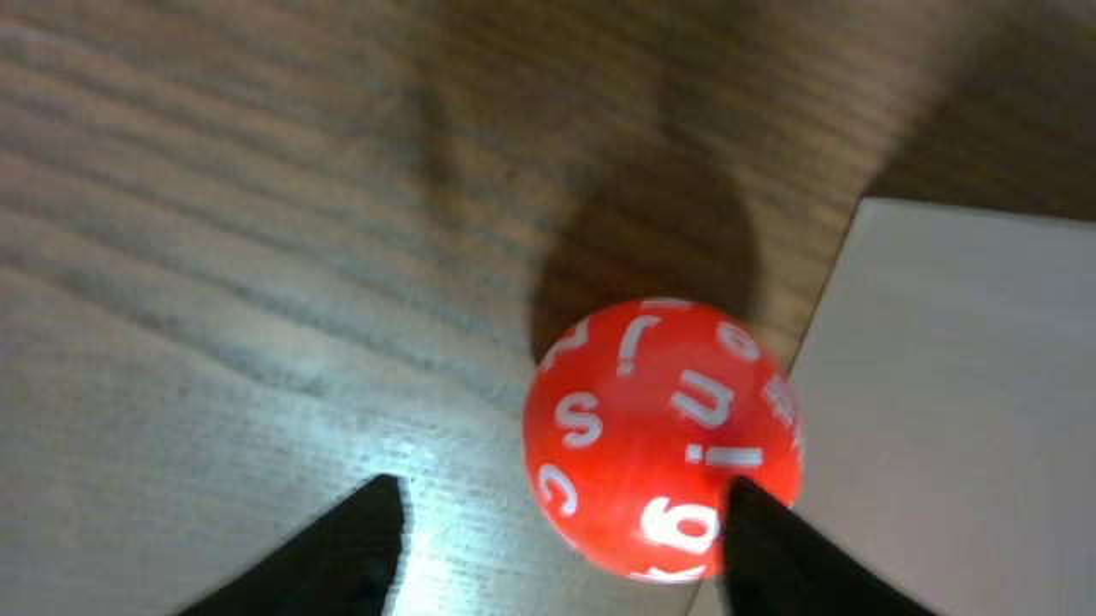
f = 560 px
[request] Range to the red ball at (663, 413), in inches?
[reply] 4.0 in
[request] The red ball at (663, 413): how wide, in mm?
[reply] 56 mm
